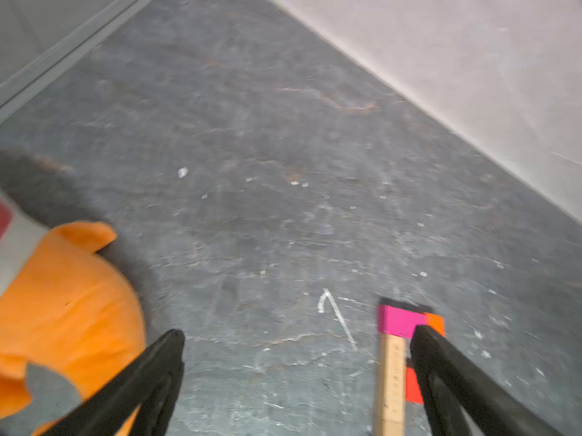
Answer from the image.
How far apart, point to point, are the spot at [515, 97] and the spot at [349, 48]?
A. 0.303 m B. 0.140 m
A
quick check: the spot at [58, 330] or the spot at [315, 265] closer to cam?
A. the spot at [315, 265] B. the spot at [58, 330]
B
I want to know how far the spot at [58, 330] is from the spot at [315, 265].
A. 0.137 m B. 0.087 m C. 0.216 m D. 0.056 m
C
